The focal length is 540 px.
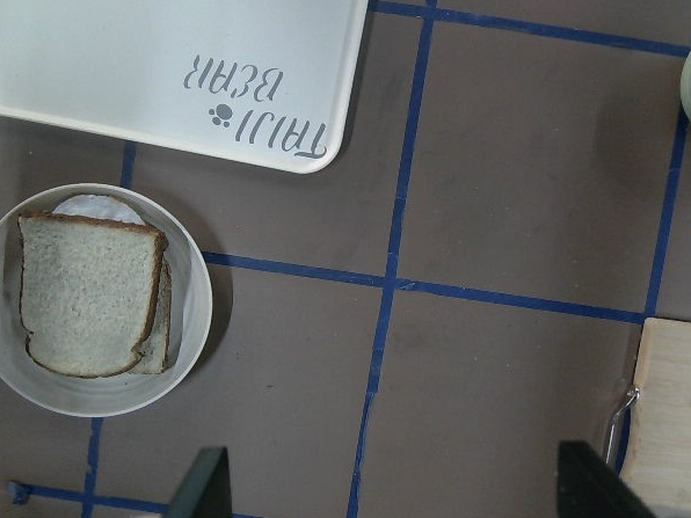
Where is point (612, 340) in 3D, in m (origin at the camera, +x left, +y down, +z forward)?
(-0.243, 0.074, 0.484)

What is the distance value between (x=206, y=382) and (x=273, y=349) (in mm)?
68

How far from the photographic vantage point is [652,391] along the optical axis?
0.475m

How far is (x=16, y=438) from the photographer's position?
49.9cm

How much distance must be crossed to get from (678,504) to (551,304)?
0.710 feet

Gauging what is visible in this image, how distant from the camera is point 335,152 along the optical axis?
465 mm

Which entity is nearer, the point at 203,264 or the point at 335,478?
the point at 203,264

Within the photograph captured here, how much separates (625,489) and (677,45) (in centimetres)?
48.1

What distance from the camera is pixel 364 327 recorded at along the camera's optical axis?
487 millimetres

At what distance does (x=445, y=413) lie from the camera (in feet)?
1.612

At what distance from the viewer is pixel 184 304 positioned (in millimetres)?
486

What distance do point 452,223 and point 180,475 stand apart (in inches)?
13.46

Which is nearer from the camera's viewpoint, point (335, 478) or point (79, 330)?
point (79, 330)

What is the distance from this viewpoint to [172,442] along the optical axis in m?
0.497

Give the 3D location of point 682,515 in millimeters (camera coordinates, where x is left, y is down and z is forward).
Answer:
(-306, 233, 478)

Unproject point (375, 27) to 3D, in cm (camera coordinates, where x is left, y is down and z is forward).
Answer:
(-2.6, -20.3, 46.8)

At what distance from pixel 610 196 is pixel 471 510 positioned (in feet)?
1.034

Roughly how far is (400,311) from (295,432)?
14.9 centimetres

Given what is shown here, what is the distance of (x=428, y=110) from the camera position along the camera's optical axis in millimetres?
472

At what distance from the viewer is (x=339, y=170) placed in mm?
477
